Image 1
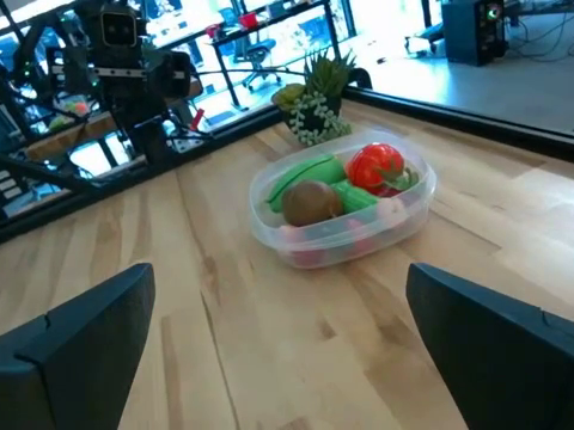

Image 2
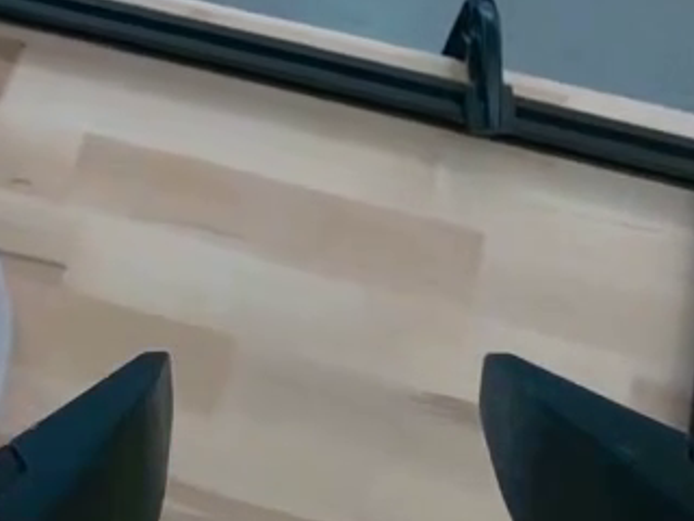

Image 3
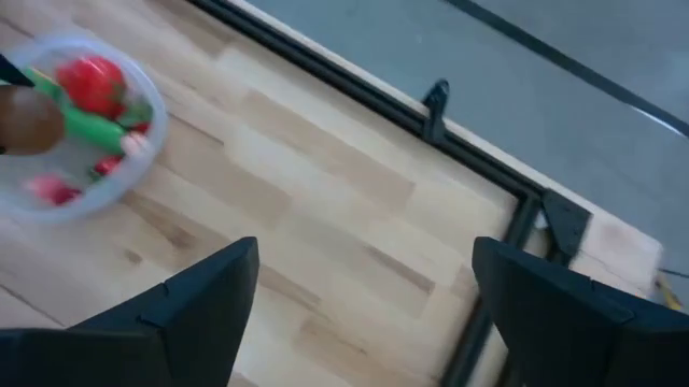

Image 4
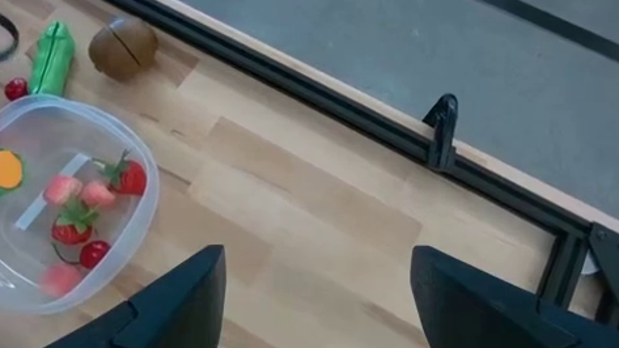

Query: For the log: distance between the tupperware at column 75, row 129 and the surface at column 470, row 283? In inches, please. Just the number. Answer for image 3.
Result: 17.2
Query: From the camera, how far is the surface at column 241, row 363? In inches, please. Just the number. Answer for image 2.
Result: 13.9
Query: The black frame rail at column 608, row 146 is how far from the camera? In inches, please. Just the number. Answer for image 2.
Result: 15.1
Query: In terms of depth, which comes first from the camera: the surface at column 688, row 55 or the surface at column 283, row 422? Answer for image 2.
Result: surface at column 283, row 422
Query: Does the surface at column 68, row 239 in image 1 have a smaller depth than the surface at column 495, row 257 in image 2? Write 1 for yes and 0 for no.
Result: 0
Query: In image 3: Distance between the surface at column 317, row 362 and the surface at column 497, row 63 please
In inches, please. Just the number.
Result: 57.7
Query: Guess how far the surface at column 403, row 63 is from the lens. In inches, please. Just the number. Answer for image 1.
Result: 163.2
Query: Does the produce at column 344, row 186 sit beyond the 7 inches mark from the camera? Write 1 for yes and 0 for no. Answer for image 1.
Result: 1
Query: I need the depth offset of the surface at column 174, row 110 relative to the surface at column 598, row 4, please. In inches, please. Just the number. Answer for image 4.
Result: -45.2
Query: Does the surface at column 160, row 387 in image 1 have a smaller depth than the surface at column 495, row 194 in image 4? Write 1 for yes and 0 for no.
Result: 1
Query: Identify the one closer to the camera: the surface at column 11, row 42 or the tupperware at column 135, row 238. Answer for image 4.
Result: tupperware at column 135, row 238
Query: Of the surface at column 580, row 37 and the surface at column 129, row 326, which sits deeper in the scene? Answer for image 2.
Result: surface at column 580, row 37
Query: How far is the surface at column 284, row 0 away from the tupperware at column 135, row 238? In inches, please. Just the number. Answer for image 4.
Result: 51.7
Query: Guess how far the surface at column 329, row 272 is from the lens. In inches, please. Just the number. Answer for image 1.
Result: 13.4
